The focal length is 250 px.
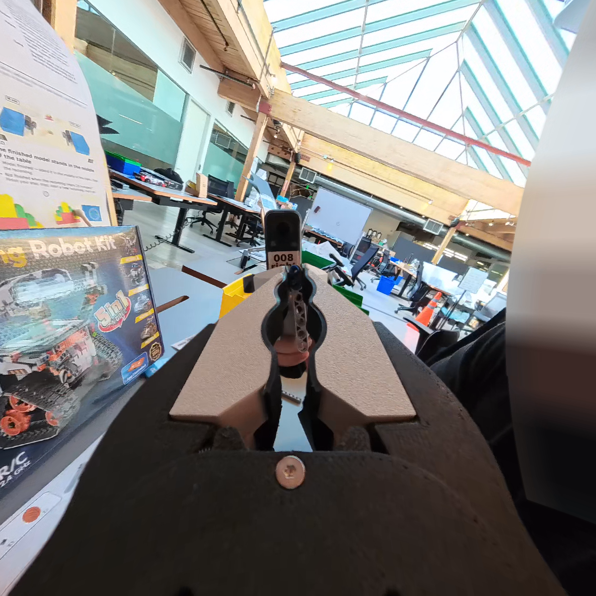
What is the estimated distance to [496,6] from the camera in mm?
3778

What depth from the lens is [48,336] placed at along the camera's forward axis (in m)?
0.257

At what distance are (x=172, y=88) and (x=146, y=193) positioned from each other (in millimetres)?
4368

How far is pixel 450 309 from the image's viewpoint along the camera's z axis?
3.852 meters

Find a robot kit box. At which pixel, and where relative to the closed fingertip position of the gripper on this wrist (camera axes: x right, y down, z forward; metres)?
(74, 322), offset (-0.253, 0.042, 0.131)

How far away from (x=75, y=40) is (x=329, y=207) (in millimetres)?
3983

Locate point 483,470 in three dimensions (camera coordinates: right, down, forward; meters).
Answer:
(0.040, 0.037, 0.054)

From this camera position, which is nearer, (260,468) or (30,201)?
(260,468)

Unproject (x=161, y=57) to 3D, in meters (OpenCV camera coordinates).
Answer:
(-2.415, -4.266, 4.437)

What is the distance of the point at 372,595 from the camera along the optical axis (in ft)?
0.121

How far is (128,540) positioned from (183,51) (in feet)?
23.117

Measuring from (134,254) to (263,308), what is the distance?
36.6 centimetres

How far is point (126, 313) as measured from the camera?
14.09 inches

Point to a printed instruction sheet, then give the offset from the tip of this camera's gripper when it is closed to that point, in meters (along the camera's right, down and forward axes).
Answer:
(48,113), offset (-0.316, -0.220, 0.164)

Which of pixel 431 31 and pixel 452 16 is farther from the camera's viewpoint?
pixel 431 31

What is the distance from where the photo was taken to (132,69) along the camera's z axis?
13.387 ft

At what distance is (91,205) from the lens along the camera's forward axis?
38.8 centimetres

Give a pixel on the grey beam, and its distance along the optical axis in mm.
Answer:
[299, 317], 158 mm

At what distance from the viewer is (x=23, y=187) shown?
300mm

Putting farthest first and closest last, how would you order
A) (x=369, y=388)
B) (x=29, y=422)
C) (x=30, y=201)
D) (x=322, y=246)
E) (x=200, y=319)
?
1. (x=322, y=246)
2. (x=200, y=319)
3. (x=30, y=201)
4. (x=29, y=422)
5. (x=369, y=388)
